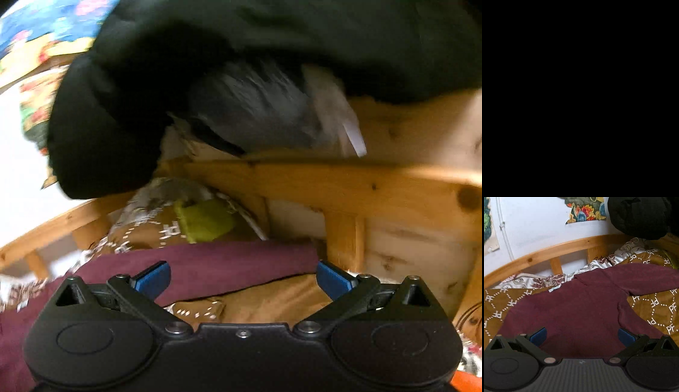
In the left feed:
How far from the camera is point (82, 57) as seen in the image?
0.237m

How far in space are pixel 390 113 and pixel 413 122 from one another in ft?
0.087

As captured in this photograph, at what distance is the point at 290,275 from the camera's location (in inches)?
9.81

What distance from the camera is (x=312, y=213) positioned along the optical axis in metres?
0.294

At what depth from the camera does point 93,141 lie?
264mm

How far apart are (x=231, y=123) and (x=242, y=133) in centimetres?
1.6

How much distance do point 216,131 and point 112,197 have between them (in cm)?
43.9

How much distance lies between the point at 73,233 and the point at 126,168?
0.351 meters

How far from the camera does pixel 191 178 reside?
21.39 inches

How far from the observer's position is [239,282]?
25.7 centimetres

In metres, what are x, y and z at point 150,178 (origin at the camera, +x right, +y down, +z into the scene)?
(-0.167, -0.053, 0.374)

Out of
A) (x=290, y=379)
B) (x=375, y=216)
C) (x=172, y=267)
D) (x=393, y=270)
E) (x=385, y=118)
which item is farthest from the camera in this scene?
(x=172, y=267)

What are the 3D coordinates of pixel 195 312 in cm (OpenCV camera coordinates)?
(-5.6, 12.1, 23.6)

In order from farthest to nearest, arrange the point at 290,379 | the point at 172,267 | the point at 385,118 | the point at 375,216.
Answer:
the point at 172,267 → the point at 375,216 → the point at 385,118 → the point at 290,379

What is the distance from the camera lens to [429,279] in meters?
0.196

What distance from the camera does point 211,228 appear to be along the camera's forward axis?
14.04 inches

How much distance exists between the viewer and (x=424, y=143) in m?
0.161

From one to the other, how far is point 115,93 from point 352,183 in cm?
32.4

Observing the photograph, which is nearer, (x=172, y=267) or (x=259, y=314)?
(x=259, y=314)

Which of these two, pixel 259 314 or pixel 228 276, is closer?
pixel 259 314

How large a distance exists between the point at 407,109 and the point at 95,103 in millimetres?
381

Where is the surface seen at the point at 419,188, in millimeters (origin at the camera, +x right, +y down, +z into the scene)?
(164, -18, 164)
